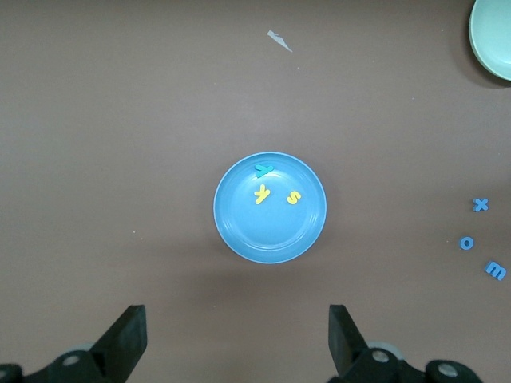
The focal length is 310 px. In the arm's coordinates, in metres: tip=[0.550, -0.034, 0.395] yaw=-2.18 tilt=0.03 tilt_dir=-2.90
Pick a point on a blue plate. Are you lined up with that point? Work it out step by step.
Blue plate: pixel (272, 227)
Spot straight below the gripper: (247, 206)
Offset right in the picture ≈ 0.044 m
Offset up in the picture ≈ -0.041 m
Picture right, in the arm's axes = (cos(yaw), sin(yaw)) = (cos(-2.18), sin(-2.18)) = (-0.572, -0.820)
Picture up, in the arm's axes = (-sin(yaw), cos(yaw)) = (0.820, -0.572)
Move = offset right · picture right + offset up · picture up = 0.044 · (-0.572, -0.820) + (-0.041) · (0.820, -0.572) = (-0.059, -0.013) m
Target = tip + move = (0.550, -0.034) + (-0.059, -0.013) = (0.491, -0.047) m
Distance to move = √((-0.059)² + (-0.013)²) = 0.060 m
Lined up (within 0.02 m)? 0.060 ≥ 0.02, so no
